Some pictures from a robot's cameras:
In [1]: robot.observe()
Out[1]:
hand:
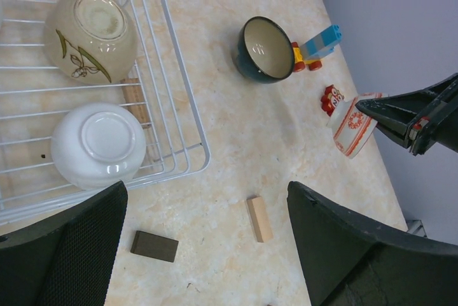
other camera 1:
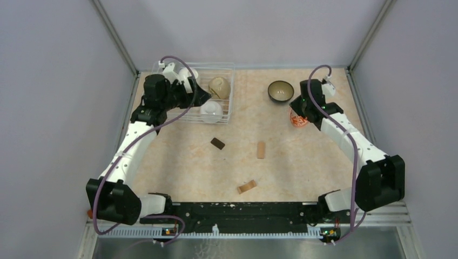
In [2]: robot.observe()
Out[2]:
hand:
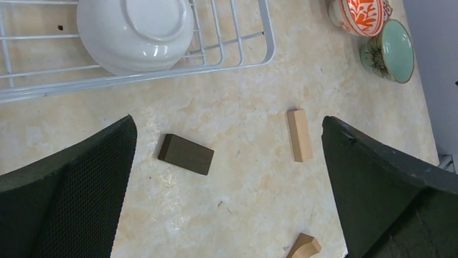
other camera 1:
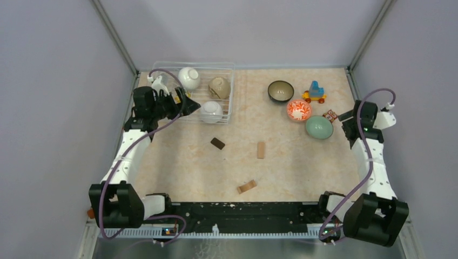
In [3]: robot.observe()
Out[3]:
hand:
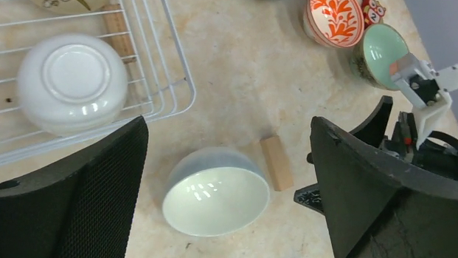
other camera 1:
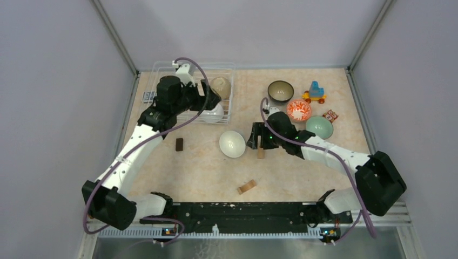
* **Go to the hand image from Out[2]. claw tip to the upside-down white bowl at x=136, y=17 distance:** 162 mm
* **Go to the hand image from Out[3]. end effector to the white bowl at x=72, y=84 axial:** 112 mm
